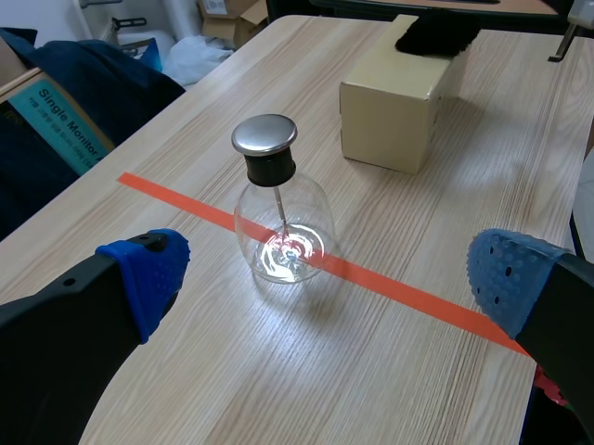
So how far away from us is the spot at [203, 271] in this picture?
15in

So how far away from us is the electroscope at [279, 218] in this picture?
12in

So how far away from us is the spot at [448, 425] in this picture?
11in

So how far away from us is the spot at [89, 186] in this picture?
20in

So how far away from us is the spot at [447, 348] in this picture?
12in

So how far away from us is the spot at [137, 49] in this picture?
83in

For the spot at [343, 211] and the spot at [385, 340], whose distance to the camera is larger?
the spot at [343, 211]

